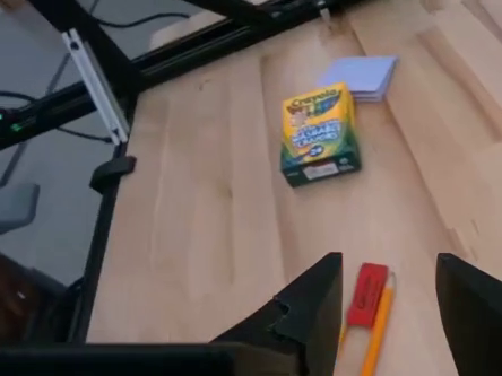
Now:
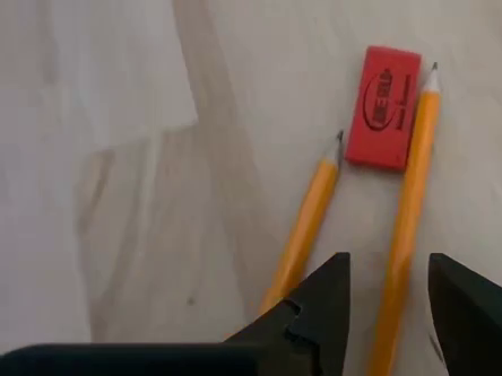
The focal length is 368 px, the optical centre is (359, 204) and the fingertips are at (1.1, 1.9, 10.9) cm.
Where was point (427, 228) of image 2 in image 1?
[382, 355]
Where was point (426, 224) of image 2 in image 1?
[382, 353]
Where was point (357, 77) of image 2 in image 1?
[355, 281]
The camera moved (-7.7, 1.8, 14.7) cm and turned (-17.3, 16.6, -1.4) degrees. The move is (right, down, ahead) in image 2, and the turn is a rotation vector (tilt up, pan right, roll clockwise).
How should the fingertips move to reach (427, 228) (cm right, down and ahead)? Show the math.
Same point in image 1: (382, 355)
Lens distortion: small
With the camera's turn undone = (382, 355) rotated by (17.3, -16.6, 1.4) degrees = (273, 237)
Disparity in x = 273 - 427 = -154 px
Pixels from centre = 273 - 359 = -86 px
Depth = (focal length * move right - pixels from centre * move ahead) / disparity = (368 * (-7.7) - (-86) * 14.7) / (-154) = (-2833.6 - (-1264.2)) / (-154) = -1569.4 / (-154) = 10.2 cm
Right of the camera = (x - centre x) * depth / focal length = (427 - 359) * 10.2 / 368 = 1.9 cm
Down from the camera = (y - centre y) * depth / focal length = (228 - 204) * 10.2 / 368 = 0.7 cm
From the fingertips = (right, down, depth) - fingertips = (1.9, 0.7, 10.2) - (1.1, 1.9, 10.9) = (0.8, -1.2, -0.7) cm
Between the fingers? maybe
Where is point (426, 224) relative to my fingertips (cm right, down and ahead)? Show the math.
Same point in image 1: (382, 353)
Lens distortion: small
With the camera's turn undone = (382, 353) rotated by (17.3, -16.6, 1.4) degrees = (273, 235)
Disparity in x = 273 - 426 = -153 px
Pixels from centre = 273 - 359 = -86 px
Depth = (focal length * move right - pixels from centre * move ahead) / disparity = (368 * (-7.7) - (-86) * 14.7) / (-153) = (-2833.6 - (-1264.2)) / (-153) = -1569.4 / (-153) = 10.3 cm
Right of the camera = (x - centre x) * depth / focal length = (426 - 359) * 10.3 / 368 = 1.9 cm
Down from the camera = (y - centre y) * depth / focal length = (224 - 204) * 10.3 / 368 = 0.6 cm
From the fingertips = (right, down, depth) - fingertips = (1.9, 0.6, 10.3) - (1.1, 1.9, 10.9) = (0.8, -1.3, -0.6) cm
Between the fingers? maybe
